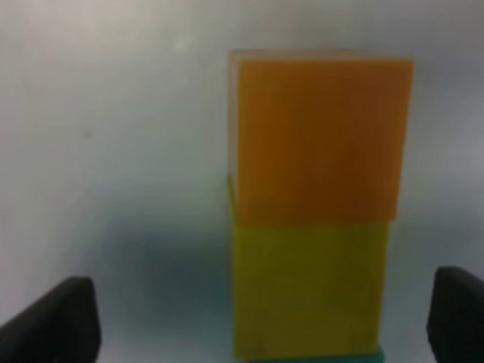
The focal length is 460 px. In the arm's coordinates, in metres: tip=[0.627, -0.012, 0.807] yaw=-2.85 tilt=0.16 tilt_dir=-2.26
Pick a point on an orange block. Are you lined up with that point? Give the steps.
Orange block: at (321, 135)
Where the gripper would land: (252, 293)
Offset right in the picture ≈ 0.015 m
Offset up in the picture ≈ 0.043 m
Picture right, in the arm's axes = (cos(yaw), sin(yaw)) = (cos(-2.85), sin(-2.85)) = (-0.958, -0.287)
Picture up, in the arm's axes = (-sin(yaw), cos(yaw)) = (0.287, -0.958)
Move = offset right × picture right + offset up × picture up = 0.015 × (-0.958, -0.287) + 0.043 × (0.287, -0.958) = (-0.002, -0.045) m
New position = tip + move = (0.627, -0.012) + (-0.002, -0.045) = (0.625, -0.057) m
Length of the move = √((-0.002)² + (-0.045)²) = 0.045 m
Lined up (within 0.02 m)? 0.045 ≥ 0.02, so no
